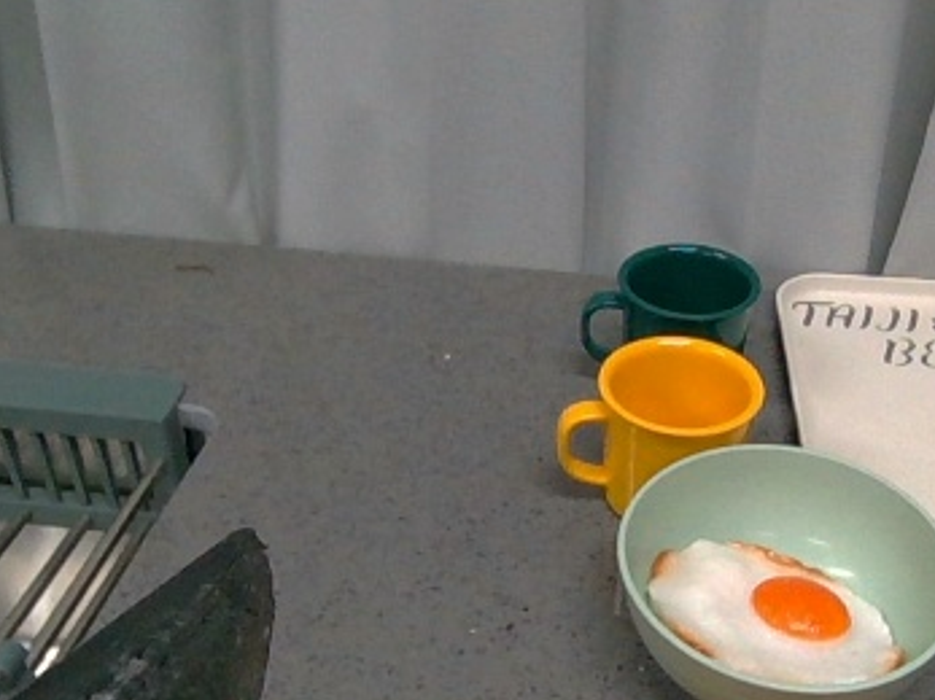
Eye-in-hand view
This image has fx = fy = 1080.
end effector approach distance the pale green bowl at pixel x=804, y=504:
30.0 centimetres.
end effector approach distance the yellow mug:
36.7 centimetres.
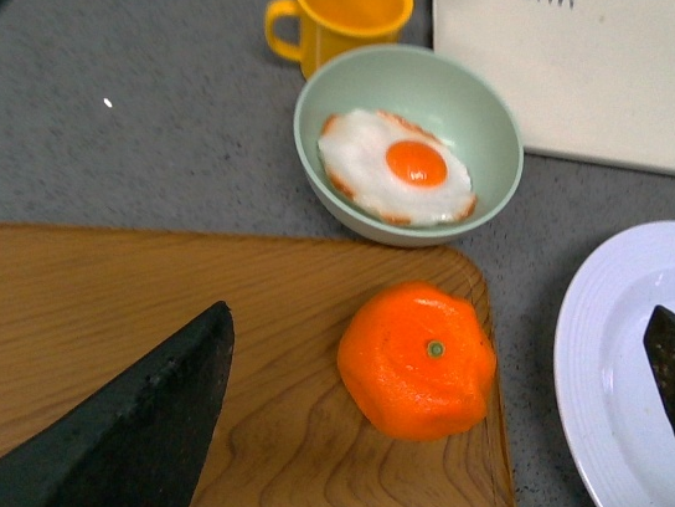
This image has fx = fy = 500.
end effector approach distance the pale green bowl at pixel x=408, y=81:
24.8 centimetres.
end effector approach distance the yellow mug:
29.4 centimetres.
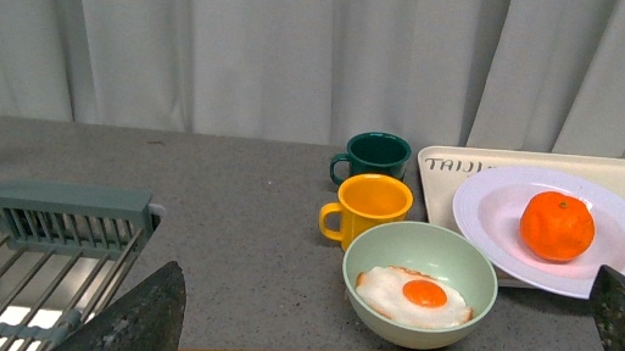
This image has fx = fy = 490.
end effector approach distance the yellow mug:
37.0 centimetres.
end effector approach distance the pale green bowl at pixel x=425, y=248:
30.4 centimetres.
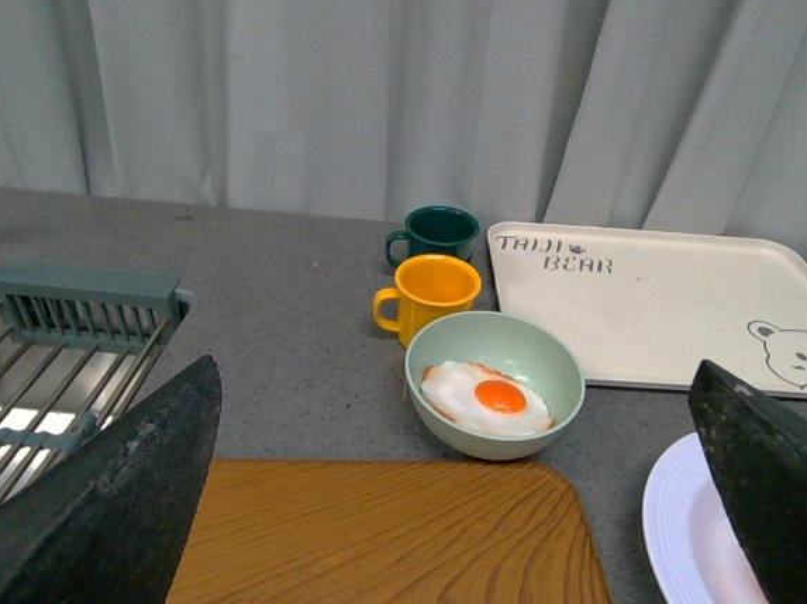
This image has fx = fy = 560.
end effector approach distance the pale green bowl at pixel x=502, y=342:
30.1 centimetres.
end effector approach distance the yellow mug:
36.8 centimetres.
